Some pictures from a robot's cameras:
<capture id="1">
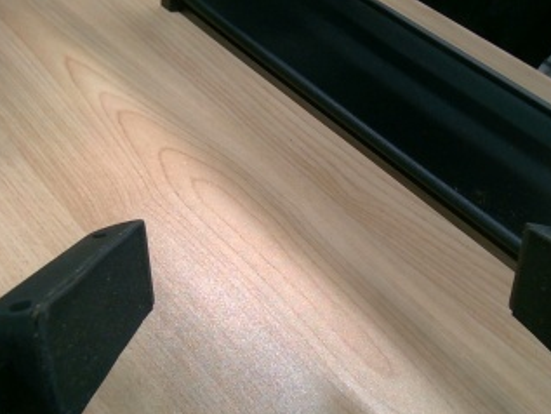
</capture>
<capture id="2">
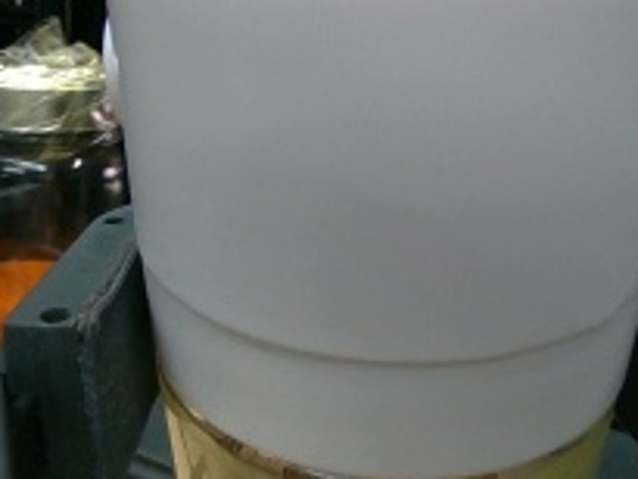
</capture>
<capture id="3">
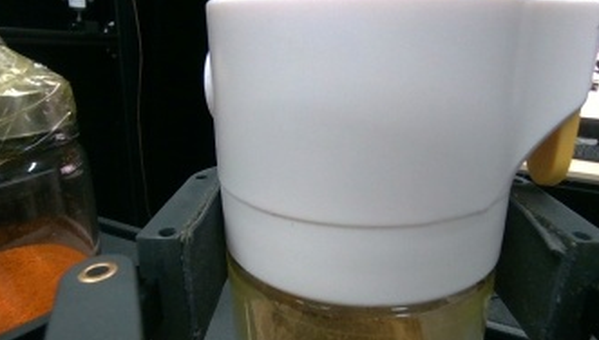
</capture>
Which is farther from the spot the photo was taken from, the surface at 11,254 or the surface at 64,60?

the surface at 64,60

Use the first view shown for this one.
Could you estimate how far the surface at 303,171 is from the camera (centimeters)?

26.8 cm

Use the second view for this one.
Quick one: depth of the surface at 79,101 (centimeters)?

19.5 cm

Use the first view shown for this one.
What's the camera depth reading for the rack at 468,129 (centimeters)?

34.7 cm

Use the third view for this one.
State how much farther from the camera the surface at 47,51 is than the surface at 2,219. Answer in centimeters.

91.1 cm

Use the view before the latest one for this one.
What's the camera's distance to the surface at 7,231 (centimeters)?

19.7 cm

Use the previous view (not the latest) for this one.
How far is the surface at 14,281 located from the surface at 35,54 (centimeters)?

6.9 cm

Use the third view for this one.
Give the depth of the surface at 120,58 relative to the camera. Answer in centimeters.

115.0 cm

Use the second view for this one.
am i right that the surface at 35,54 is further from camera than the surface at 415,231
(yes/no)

yes

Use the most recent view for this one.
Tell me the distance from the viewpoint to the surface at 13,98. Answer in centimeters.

11.5 cm

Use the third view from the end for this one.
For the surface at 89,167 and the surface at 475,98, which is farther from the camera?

the surface at 475,98

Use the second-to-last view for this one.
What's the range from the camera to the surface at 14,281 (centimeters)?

20.3 cm

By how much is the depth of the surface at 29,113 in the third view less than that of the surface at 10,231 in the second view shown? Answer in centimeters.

7.9 cm

